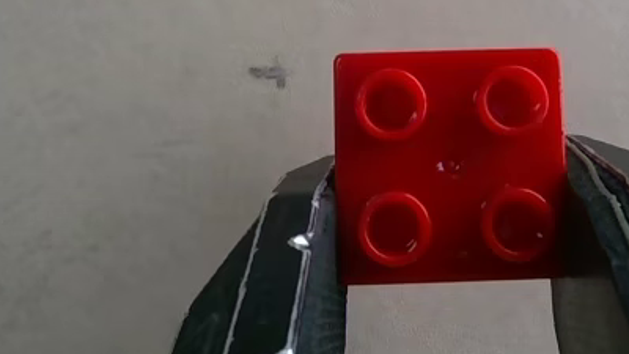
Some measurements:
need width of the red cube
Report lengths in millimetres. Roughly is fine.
30 millimetres
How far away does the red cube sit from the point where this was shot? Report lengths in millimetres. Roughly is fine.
82 millimetres
